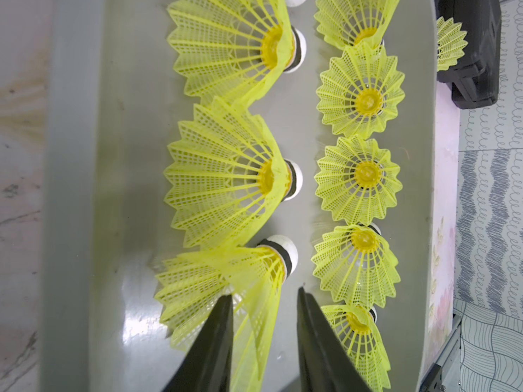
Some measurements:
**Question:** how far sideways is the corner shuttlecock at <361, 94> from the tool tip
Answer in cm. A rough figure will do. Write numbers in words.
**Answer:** right eight centimetres

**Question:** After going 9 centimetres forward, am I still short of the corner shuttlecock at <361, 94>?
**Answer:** yes

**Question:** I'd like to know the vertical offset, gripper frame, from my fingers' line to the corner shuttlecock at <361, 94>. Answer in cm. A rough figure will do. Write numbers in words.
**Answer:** up five centimetres

